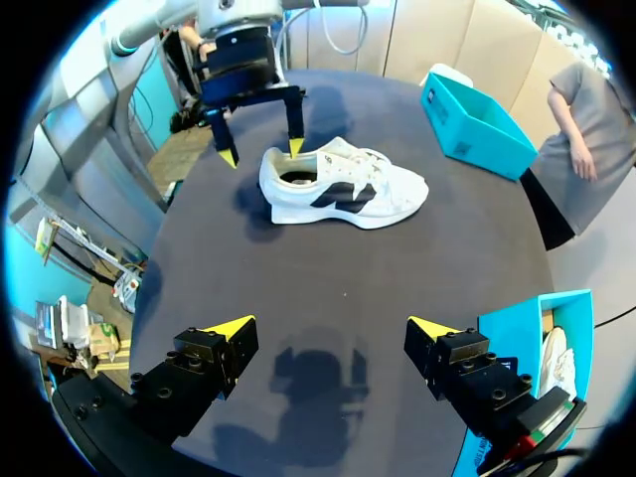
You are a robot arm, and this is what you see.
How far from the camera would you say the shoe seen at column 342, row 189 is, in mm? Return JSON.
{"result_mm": 296}
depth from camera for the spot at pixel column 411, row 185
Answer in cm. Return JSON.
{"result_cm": 33.2}
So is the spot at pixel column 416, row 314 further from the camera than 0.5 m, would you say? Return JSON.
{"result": false}
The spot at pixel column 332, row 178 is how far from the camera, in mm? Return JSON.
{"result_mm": 282}
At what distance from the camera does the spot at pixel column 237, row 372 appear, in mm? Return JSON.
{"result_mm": 79}
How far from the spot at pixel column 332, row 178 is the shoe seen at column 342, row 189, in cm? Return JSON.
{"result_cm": 2.4}
